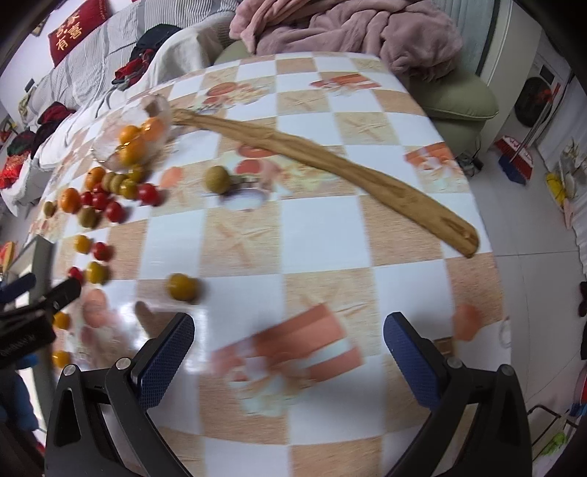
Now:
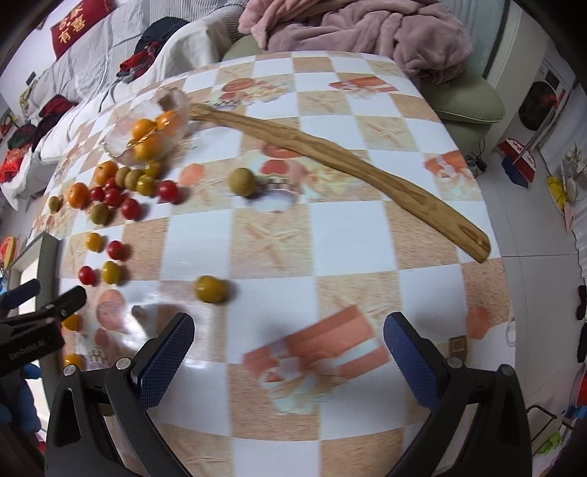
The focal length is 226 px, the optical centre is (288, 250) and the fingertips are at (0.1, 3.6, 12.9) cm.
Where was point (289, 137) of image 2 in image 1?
[263, 137]
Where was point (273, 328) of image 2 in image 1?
[240, 327]
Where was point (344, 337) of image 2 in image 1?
[312, 337]
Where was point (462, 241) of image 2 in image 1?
[446, 234]
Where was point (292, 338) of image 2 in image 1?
[258, 337]
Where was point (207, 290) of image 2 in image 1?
[178, 288]
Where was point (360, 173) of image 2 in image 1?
[333, 168]
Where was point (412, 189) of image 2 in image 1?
[389, 182]
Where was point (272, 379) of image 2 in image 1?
[239, 379]
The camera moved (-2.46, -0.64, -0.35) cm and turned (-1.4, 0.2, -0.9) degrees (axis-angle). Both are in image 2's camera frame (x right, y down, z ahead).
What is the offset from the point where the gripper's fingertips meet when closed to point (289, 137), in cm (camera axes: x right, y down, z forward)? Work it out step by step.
In image 1: (263, 137)
Lens distortion: too large to triangulate
Estimated depth ~ 20.9 cm
Right of the camera ~ 0.1 cm
Down from the camera ~ -11.5 cm
Offset = (right, down, depth) - fingertips = (0.1, -11.5, 20.9) - (0.1, 3.6, 12.9) = (0.0, -15.1, 8.0) cm
If I closed now, would that point be between the fingertips? no
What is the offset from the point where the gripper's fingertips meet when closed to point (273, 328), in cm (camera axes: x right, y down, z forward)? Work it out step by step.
In image 1: (240, 327)
Lens distortion: small
Without the rotation = (240, 327) rotated by (1.4, -0.2, 0.9) degrees = (238, 320)
Parallax in x = 238 - 273 = -35 px
Pixels from centre = 238 - 288 = -50 px
Depth = (focal length * move right - pixels from centre * move ahead) / parallax = (226 * (-2.46) - (-50) * (-0.35)) / (-35) = (-555.96 - 17.5) / (-35) = -573.46 / (-35) = 16.4 cm
Right of the camera ~ -1.1 cm
Down from the camera ~ 5.9 cm
Offset = (right, down, depth) - fingertips = (-1.1, 5.9, 16.4) - (0.1, 3.6, 12.9) = (-1.2, 2.3, 3.5) cm
If I closed now, would that point be between the fingertips? no
